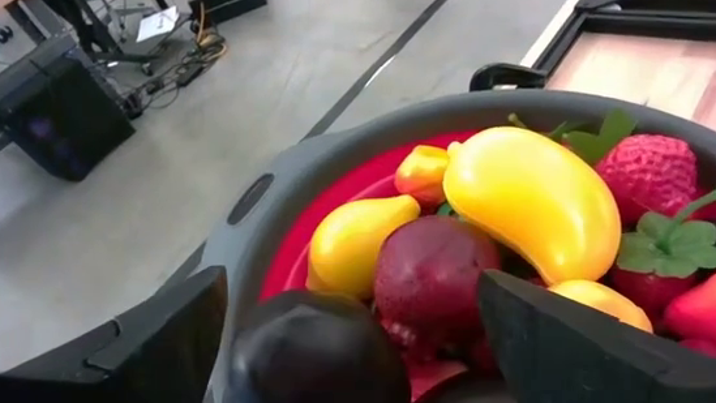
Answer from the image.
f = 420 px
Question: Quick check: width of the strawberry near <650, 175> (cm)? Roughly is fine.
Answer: It's about 3 cm across.

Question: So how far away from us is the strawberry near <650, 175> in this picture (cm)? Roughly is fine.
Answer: Close to 14 cm.

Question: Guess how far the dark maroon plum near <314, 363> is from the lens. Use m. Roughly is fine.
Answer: Its depth is about 0.11 m.

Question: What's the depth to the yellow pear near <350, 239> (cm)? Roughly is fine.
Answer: 18 cm from the camera.

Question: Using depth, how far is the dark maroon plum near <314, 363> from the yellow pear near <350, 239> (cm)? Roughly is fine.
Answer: Just about 8 cm.

